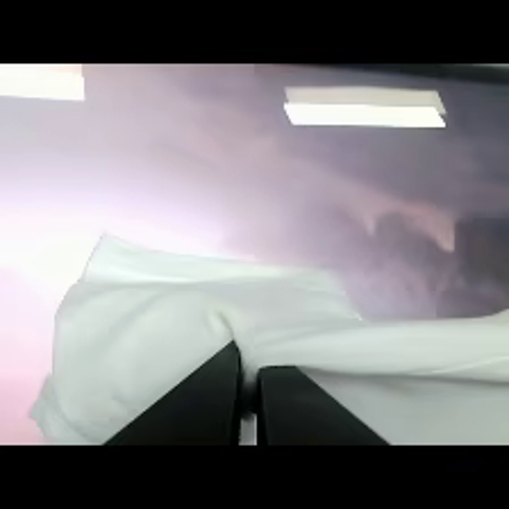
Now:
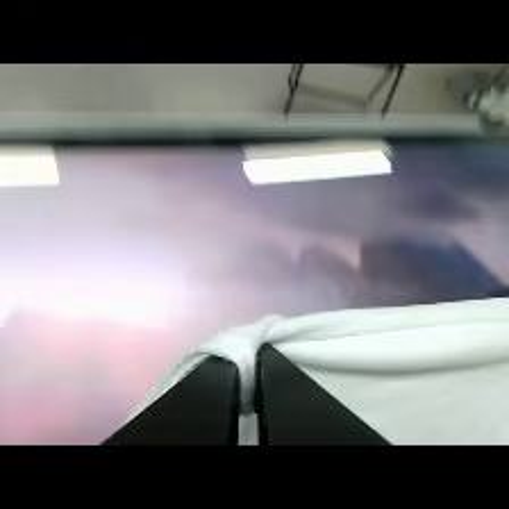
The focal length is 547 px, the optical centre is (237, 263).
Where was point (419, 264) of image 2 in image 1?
out of view
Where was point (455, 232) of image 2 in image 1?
out of view
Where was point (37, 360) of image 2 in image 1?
[20, 362]
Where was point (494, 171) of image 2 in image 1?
out of view
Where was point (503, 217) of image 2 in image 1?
out of view
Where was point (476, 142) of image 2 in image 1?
out of view
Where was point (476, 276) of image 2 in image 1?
out of view
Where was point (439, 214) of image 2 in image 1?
out of view
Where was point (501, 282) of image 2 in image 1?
out of view
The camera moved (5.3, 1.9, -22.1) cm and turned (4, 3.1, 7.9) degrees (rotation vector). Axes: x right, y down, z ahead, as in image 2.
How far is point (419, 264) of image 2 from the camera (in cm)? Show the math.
Match in image 1: out of view, so can't triangulate
Depth by eye ≈ 87.9 cm
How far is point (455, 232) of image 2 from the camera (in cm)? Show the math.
Match in image 1: out of view, so can't triangulate
Depth by eye ≈ 94.0 cm
